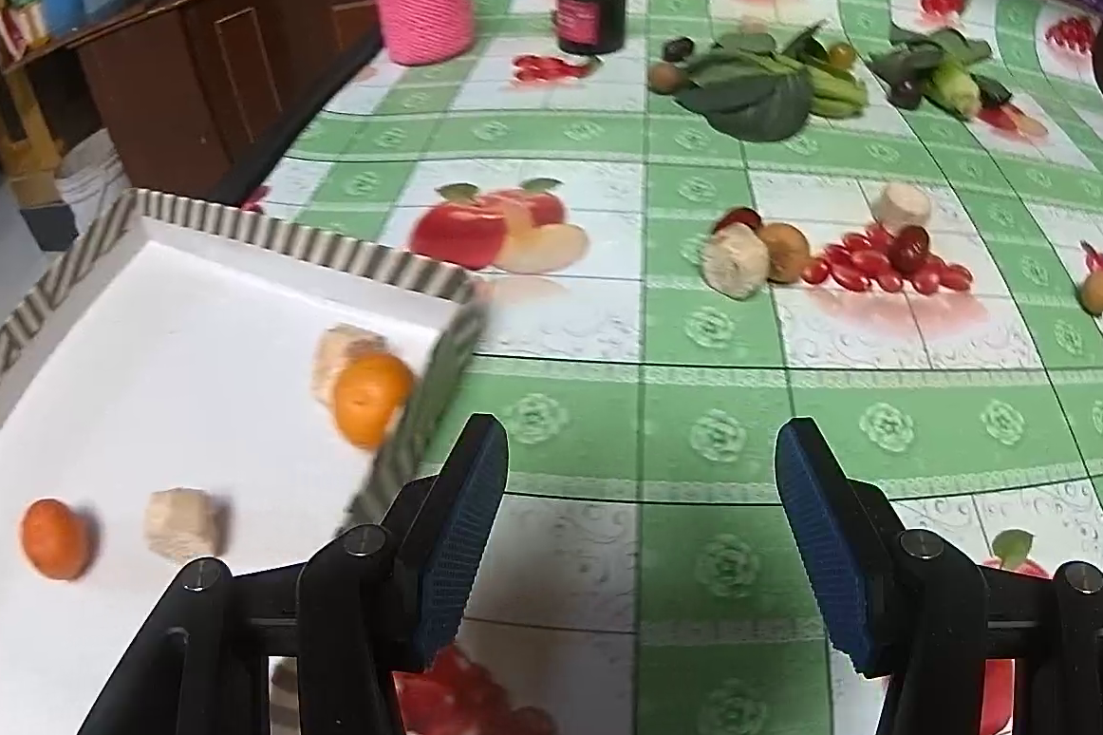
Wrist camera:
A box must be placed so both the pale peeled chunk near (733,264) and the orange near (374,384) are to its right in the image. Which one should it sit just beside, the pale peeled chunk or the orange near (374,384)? the orange
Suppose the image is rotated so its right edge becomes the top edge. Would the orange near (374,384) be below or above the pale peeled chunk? below
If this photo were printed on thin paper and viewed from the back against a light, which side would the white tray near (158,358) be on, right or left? right
